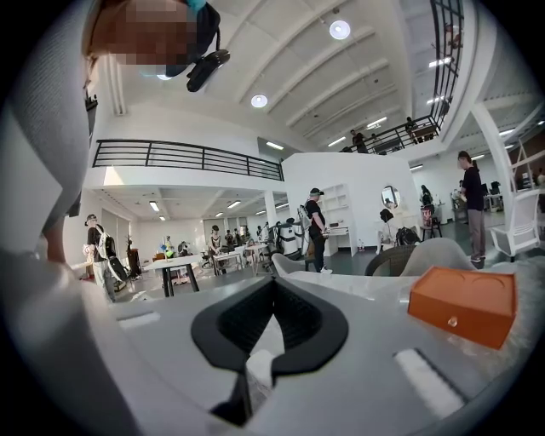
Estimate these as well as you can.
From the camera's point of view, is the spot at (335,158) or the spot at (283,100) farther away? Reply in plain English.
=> When the spot at (283,100) and the spot at (335,158) are compared by camera distance, the farther is the spot at (283,100).
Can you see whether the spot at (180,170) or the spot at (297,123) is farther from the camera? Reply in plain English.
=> Of the spot at (180,170) and the spot at (297,123), the one sitting further away is the spot at (297,123).
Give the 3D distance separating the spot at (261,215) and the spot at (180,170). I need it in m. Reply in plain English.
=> The estimated distance from the spot at (180,170) to the spot at (261,215) is 5.24 meters.
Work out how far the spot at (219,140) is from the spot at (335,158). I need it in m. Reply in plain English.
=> The distance from the spot at (219,140) to the spot at (335,158) is 3.73 meters.
